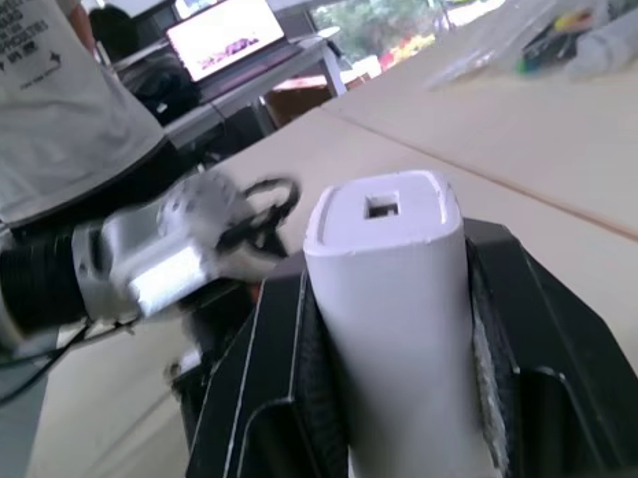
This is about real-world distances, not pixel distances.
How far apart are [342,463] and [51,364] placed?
34.2cm

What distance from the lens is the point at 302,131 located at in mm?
665

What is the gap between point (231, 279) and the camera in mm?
258

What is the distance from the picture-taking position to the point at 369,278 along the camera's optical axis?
2.76 inches

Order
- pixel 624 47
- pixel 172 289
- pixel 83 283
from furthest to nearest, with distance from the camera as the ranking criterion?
pixel 624 47, pixel 83 283, pixel 172 289

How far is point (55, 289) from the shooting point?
31.1 centimetres

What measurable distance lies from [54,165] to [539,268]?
3.565ft

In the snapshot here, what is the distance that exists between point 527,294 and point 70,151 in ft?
3.568

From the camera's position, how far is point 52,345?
0.359 m

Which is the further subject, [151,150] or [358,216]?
[151,150]

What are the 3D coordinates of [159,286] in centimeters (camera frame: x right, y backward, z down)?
(-6.7, -23.5, 2.0)

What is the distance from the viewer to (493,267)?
0.071 metres

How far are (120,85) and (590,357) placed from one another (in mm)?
1152

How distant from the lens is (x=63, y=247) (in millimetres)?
313

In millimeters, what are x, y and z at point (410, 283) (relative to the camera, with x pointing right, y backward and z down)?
(12, -70, 6)

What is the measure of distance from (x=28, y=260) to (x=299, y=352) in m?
0.295

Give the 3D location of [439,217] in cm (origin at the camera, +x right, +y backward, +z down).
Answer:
(1.6, -7.3, -0.3)

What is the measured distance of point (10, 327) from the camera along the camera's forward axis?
1.032 ft

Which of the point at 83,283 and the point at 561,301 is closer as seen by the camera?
the point at 561,301

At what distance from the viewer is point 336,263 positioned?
70 millimetres

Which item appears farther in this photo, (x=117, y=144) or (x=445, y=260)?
(x=117, y=144)

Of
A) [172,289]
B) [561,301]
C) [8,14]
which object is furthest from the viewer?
[8,14]

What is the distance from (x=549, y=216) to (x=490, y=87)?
250 millimetres
